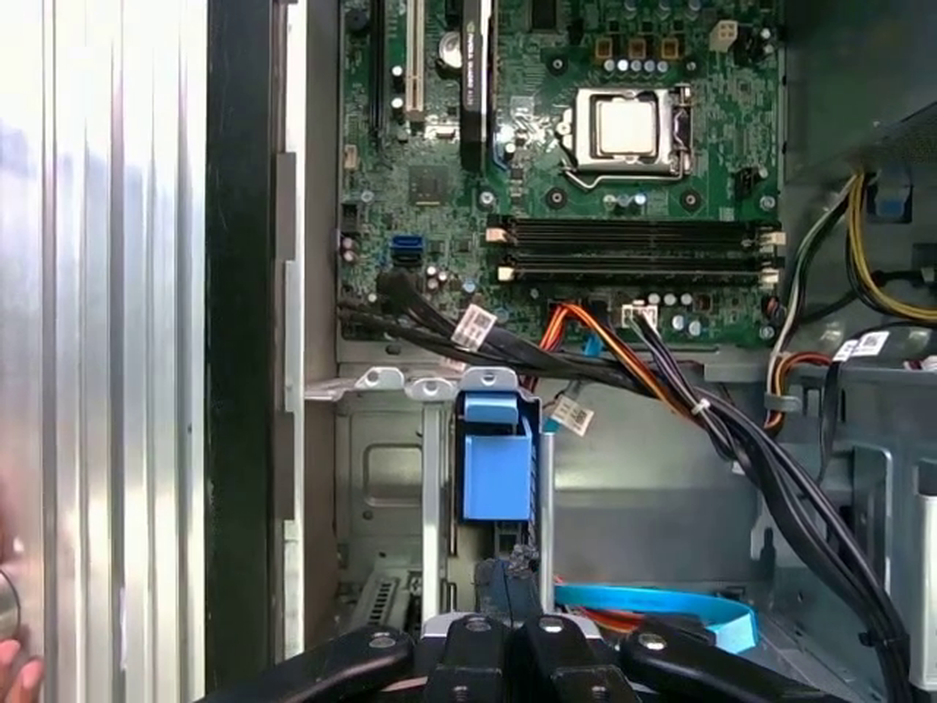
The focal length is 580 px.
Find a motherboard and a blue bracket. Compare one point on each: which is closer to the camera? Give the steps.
Motherboard: at (548, 153), depth ≈ 32.1 cm
Blue bracket: at (502, 431), depth ≈ 18.5 cm
Comparison: 18.5 < 32.1
Answer: blue bracket
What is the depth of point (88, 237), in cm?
33.5
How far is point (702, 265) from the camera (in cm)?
31.5
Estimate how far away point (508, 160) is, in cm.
32.1
